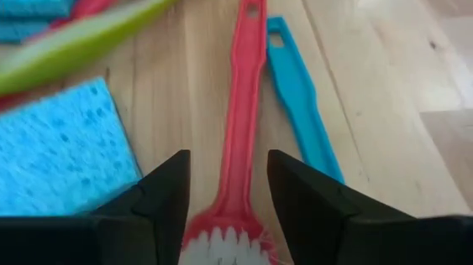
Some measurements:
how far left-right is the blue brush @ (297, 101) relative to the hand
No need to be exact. Approximately 4 centimeters right.
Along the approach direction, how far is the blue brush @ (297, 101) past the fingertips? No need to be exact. Looks like 5 centimeters.
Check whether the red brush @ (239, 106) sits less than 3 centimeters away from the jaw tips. No.
